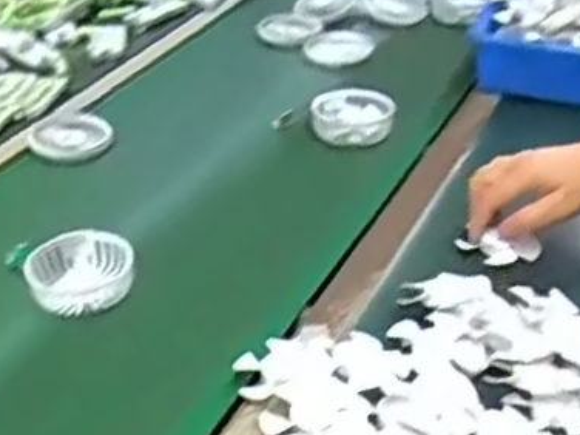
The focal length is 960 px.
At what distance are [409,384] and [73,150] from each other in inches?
21.12

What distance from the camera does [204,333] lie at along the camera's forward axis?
837 mm

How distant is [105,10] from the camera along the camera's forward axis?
139.1cm

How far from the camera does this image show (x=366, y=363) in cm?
70.2

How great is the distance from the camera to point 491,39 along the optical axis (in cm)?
113.8

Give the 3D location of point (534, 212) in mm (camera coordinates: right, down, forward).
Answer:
(218, -4, 854)

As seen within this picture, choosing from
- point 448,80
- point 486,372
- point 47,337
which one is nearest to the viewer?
point 486,372

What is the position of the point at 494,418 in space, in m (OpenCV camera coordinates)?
(0.141, 0.139, 0.651)

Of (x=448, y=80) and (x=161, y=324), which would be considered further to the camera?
(x=448, y=80)

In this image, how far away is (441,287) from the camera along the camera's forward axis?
76.8cm

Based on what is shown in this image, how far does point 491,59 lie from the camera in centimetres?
113.0

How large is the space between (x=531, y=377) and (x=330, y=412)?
147 millimetres

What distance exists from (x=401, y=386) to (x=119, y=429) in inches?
10.86

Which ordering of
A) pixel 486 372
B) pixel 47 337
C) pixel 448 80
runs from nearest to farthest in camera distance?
pixel 486 372, pixel 47 337, pixel 448 80

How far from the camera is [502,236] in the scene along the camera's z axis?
33.11 inches

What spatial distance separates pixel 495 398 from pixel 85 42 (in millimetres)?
819

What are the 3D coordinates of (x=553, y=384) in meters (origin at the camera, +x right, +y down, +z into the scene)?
(0.187, 0.119, 0.672)

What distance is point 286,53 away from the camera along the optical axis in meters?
1.284

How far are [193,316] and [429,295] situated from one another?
21.2 centimetres

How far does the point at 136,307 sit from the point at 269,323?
117mm

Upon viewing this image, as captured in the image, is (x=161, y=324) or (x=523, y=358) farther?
(x=161, y=324)

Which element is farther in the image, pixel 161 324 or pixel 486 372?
pixel 161 324

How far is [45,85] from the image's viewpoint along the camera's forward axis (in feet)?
3.811
